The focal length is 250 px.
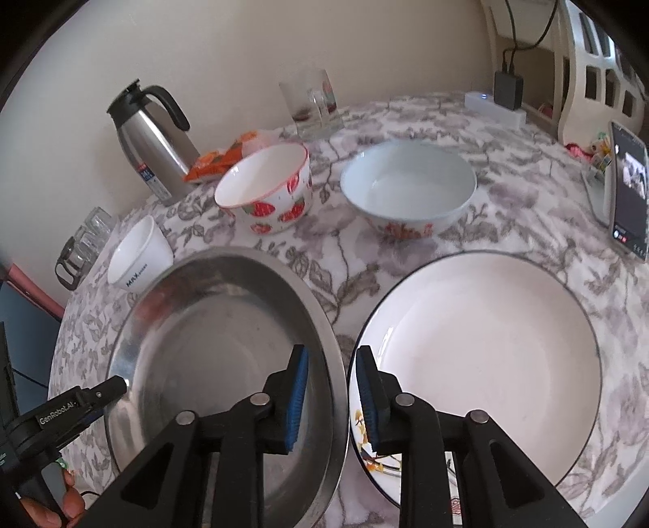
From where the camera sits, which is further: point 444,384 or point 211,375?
point 211,375

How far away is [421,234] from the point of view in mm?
174

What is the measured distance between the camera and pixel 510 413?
4.67 inches

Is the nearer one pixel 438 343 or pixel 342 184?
pixel 438 343

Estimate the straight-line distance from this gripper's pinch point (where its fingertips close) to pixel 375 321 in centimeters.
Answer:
4.2

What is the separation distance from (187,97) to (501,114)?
0.625m

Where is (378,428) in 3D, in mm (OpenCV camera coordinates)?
(16, 46, 70)

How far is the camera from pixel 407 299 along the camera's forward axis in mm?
163

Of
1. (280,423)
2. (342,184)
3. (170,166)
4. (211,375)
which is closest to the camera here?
(280,423)

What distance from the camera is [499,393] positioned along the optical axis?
0.129m

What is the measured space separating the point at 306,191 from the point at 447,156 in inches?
5.72

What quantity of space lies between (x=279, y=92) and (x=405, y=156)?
389 mm

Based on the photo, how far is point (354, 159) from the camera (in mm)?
212

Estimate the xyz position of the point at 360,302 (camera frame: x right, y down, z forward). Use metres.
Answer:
(0.025, 0.013, 0.197)

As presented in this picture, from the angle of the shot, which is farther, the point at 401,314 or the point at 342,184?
the point at 342,184

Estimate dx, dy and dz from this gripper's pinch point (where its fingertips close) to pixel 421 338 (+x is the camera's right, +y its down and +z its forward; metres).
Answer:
(0.064, 0.000, 0.034)

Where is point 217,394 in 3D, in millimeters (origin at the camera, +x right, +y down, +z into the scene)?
(-85, 81, 163)

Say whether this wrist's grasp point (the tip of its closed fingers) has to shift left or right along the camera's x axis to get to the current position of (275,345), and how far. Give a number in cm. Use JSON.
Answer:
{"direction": "left", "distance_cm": 3.7}

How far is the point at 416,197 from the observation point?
8.35 inches

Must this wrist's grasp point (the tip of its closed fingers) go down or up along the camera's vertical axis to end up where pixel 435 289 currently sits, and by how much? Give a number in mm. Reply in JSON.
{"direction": "up", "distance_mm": 34}

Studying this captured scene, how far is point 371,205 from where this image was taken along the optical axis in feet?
0.714

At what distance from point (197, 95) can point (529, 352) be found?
0.680m

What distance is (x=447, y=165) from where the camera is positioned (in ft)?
0.629

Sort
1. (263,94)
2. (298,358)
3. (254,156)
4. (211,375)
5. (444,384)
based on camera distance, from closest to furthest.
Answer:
(298,358) < (444,384) < (211,375) < (254,156) < (263,94)

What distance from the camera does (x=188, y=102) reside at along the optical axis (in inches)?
14.75

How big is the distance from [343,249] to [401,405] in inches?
6.76

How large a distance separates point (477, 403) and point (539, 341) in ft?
0.227
